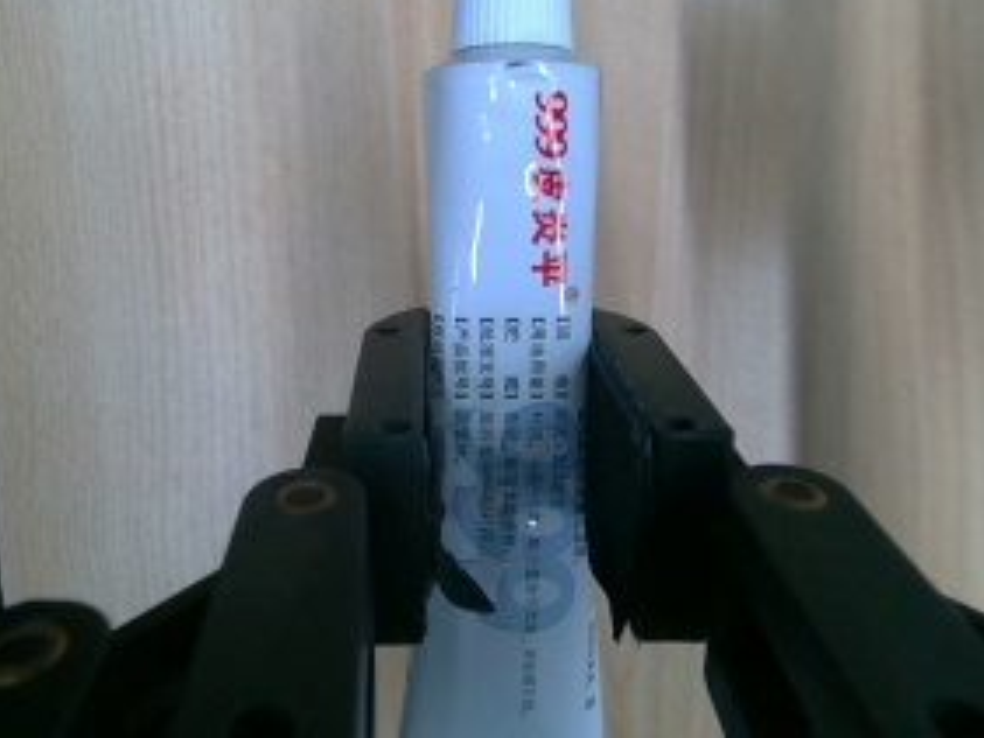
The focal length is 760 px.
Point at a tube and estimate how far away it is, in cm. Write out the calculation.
Position in the image: (502, 673)
Opposite edges: (432, 320), (590, 320)
Size in pixels = 590 − 432 = 158 px
True size ≈ 1.9 cm
Depth = focal length × true size ÷ size in pixels = 760 × 1.9 ÷ 158 = 9.1 cm
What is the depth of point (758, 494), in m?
0.069
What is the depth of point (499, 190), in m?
0.088
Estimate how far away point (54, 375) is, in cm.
14.5
